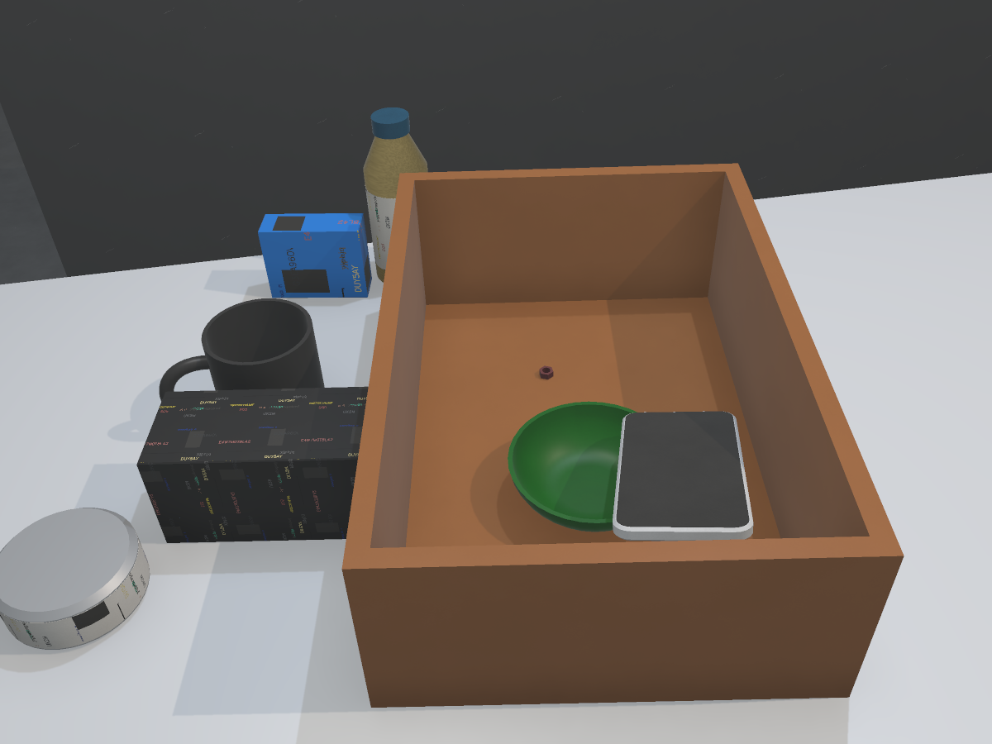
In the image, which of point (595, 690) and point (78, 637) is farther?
point (78, 637)

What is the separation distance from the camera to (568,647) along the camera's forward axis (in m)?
0.484

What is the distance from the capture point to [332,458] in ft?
1.848

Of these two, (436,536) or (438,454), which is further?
(438,454)

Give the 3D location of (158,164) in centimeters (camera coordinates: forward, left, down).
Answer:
(113.1, 40.2, -24.7)

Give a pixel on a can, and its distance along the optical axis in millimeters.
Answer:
(71, 578), 549 millimeters

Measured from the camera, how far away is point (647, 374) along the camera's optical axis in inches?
28.40

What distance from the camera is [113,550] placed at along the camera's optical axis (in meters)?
0.564

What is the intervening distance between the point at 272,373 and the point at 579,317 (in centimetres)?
26.4

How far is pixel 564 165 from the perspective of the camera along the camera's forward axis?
1.222 meters

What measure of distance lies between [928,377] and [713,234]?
195mm

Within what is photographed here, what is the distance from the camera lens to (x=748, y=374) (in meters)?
0.666

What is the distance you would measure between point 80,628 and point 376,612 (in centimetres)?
19.7

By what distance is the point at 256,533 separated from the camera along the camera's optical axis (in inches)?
23.84

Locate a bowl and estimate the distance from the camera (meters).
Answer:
(569, 463), 0.647 meters

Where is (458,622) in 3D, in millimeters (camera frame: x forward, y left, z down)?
(469, 19, 123)

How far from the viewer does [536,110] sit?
1.167 metres

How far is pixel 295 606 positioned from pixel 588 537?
0.185 meters

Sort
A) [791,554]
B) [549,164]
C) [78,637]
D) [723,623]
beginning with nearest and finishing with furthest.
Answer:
[791,554] → [723,623] → [78,637] → [549,164]
